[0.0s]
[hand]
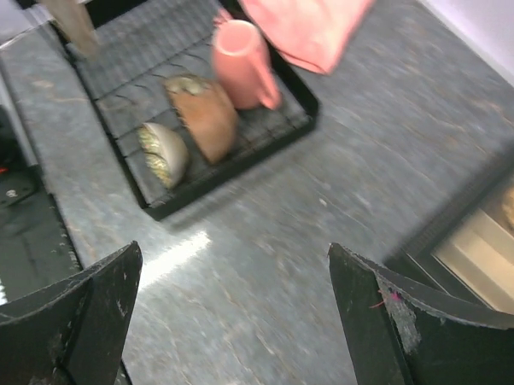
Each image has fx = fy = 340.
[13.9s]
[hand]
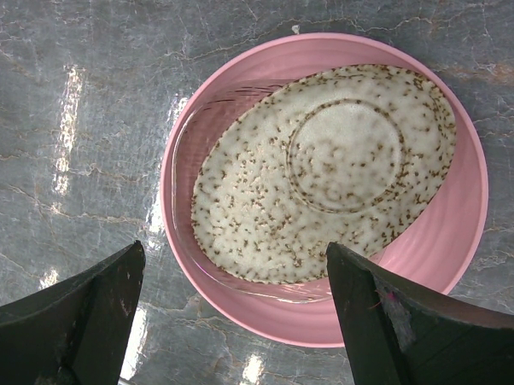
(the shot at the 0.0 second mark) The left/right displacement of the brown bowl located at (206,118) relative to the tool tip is 35mm left.
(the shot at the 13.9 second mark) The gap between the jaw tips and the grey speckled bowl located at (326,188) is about 84mm.
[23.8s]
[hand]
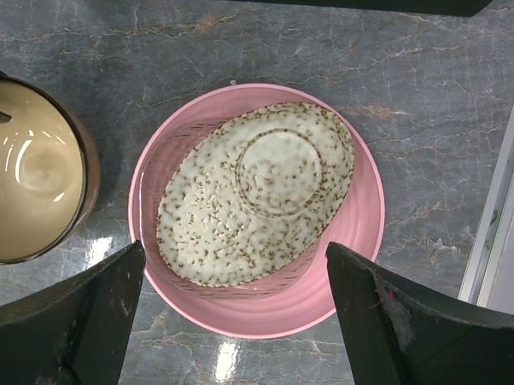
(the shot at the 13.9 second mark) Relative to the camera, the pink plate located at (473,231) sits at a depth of 191mm.
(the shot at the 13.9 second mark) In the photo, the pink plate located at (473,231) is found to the right of the gripper.
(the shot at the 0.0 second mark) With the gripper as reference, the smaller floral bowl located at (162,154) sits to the left.
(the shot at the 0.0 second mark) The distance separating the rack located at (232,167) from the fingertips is 312mm.
